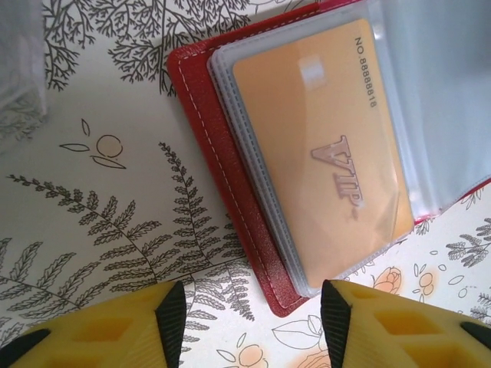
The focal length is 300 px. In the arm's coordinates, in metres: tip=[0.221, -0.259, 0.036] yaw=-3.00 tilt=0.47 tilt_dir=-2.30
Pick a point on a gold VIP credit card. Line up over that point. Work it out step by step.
Gold VIP credit card: at (322, 153)
Spot straight below the gripper: (232, 265)
Gap right in the image ≈ 0.030 m
Gap up in the image ≈ 0.042 m
Image right, in the arm's axes = (cos(yaw), sin(yaw)) = (cos(-3.00), sin(-3.00)) = (-0.990, -0.141)
Image up, in the arm's axes = (-sin(yaw), cos(yaw)) = (0.141, -0.990)
Move = gap right × image right + gap up × image up = 0.030 × (-0.990, -0.141) + 0.042 × (0.141, -0.990) = (-0.024, -0.046) m
Target = tip + move = (0.221, -0.259) + (-0.024, -0.046) = (0.197, -0.305) m
Distance to move = √((-0.024)² + (-0.046)²) = 0.052 m
Lined up before moving (within 0.02 m)? 0.052 ≥ 0.02, so no
